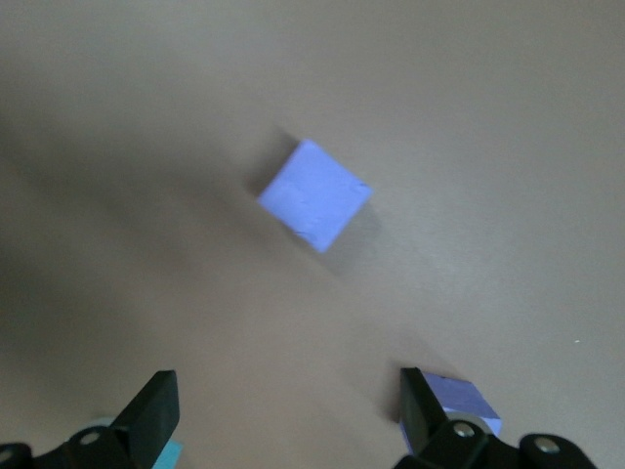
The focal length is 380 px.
[request] At what distance from the camera does the spot at pixel (415,285) appear? Give it in cm. Leave out the unit.
[reply] 34.5
[request] Depth to the spot at pixel (384,18), please. Give it in cm. Leave out the unit.
[reply] 31.0
[request] Give me the depth of the spot at pixel (104,61). Give it in cm. Leave out the unit.
[reply] 31.1
[request] How far are the spot at pixel (118,21) and the spot at pixel (320,125) from each other? Give it in cm. Leave out the unit.
[reply] 18.6
